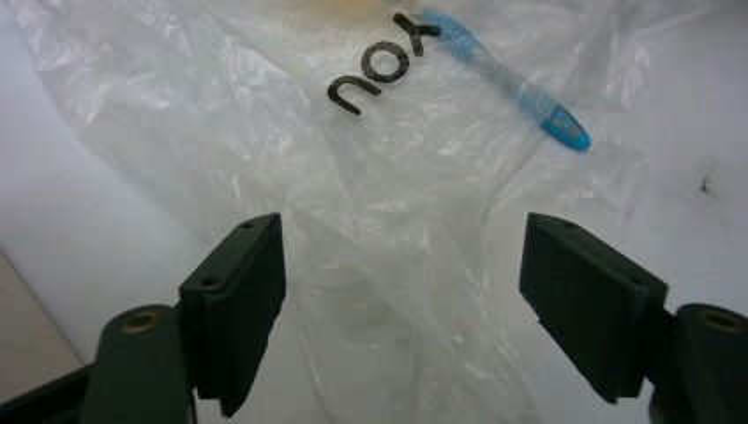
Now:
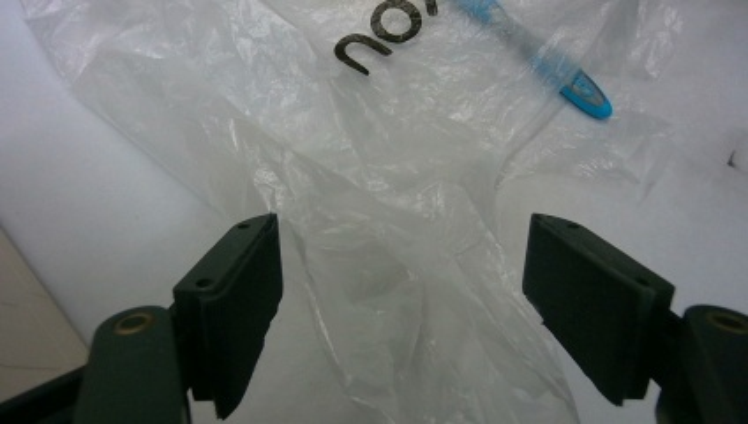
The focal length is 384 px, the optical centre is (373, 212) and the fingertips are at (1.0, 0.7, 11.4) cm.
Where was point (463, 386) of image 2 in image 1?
[458, 412]
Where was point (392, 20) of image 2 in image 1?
[381, 61]
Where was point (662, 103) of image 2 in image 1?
[637, 133]
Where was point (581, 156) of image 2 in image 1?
[563, 186]
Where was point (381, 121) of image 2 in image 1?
[373, 159]
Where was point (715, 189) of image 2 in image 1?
[690, 215]
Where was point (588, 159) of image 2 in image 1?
[569, 190]
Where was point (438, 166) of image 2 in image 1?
[427, 202]
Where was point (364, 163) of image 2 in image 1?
[356, 203]
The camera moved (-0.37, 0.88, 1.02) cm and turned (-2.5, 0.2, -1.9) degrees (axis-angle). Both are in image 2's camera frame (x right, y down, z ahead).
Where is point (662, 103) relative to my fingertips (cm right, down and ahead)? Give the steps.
Same point in image 1: (637, 133)
Lens distortion: small
Without the rotation = (637, 133) rotated by (2.5, -0.2, 1.9) degrees = (640, 124)
Parallax in x = 640 - 662 = -22 px
Pixels from centre = 640 - 373 = 267 px
Depth = (focal length * move right - pixels from centre * move ahead) / parallax = (384 * (-0.37) - 267 * 1.02) / (-22) = (-142.08 - 272.34) / (-22) = -414.42 / (-22) = 18.8 cm
Right of the camera ≈ 14.3 cm
Down from the camera ≈ -5.4 cm
From the fingertips = (right, down, depth) - fingertips = (14.3, -5.4, 18.8) - (1.0, 0.7, 11.4) = (13.3, -6.1, 7.4) cm
Would the fingertips close on that exact spot? no
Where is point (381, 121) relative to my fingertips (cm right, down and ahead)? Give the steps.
Same point in image 1: (373, 159)
Lens distortion: small
Without the rotation = (373, 159) rotated by (2.5, -0.2, 1.9) degrees = (374, 142)
Parallax in y = 142 - 121 = 21 px
Pixels from centre = 142 - 212 = -70 px
Depth = (focal length * move down - pixels from centre * move ahead) / parallax = (384 * 0.88 - (-70) * 1.02) / 21 = (337.92 - (-71.4)) / 21 = 409.32 / 21 = 19.5 cm
Right of the camera = (x - centre x) * depth / focal length = (381 - 373) * 19.5 / 384 = 0.4 cm
Down from the camera = (y - centre y) * depth / focal length = (121 - 212) * 19.5 / 384 = -4.6 cm
From the fingertips = (right, down, depth) - fingertips = (0.4, -4.6, 19.5) - (1.0, 0.7, 11.4) = (-0.6, -5.3, 8.1) cm
Would the fingertips close on that exact spot? no
